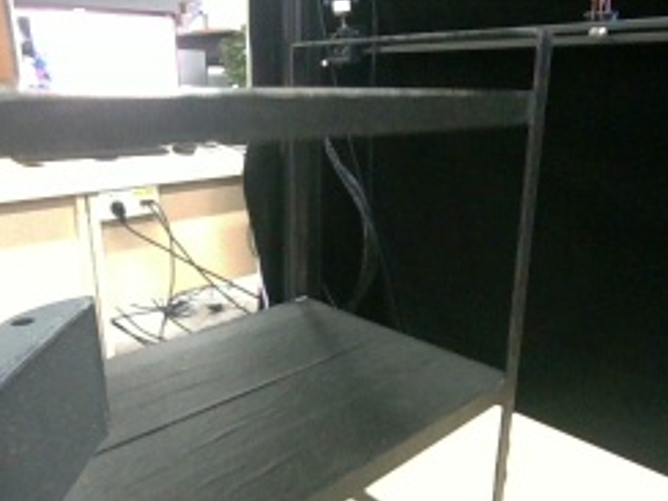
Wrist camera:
(1) What's the depth of point (280,329) in this frame?
Solution: about 432 mm
(2) Is point (417,499) out past 800 mm from the camera?
Solution: no
(3) What's the spatial distance between point (280,329) and point (417,499)?
Solution: about 198 mm
(4) What's the additional depth of point (190,283) compared with point (598,34)?
Solution: about 918 mm
(5) Hey, which is nearer the camera, point (190,228) or point (592,23)?
Solution: point (592,23)
(6) Distance of point (324,214) from the lens?
Solution: about 1806 mm
(7) Could you work out the distance between point (324,214) and point (190,228)?
Solution: about 488 mm
(8) What is the distance between point (598,34) and point (190,283), measured point to point?
Solution: about 1425 mm
